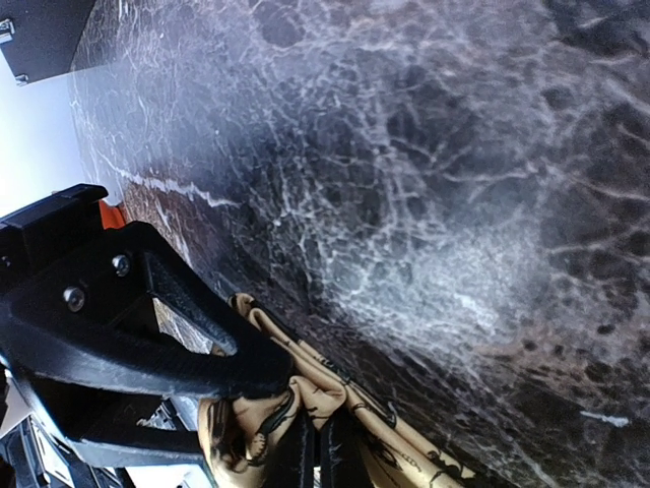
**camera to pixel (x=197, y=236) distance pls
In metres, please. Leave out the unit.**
0.134

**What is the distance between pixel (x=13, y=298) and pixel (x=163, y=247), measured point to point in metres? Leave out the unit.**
0.054

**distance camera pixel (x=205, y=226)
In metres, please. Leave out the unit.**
0.123

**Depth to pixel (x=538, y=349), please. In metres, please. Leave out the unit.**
0.044

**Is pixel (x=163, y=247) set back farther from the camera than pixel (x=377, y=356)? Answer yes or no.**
Yes

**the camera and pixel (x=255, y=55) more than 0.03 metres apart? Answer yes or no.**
Yes

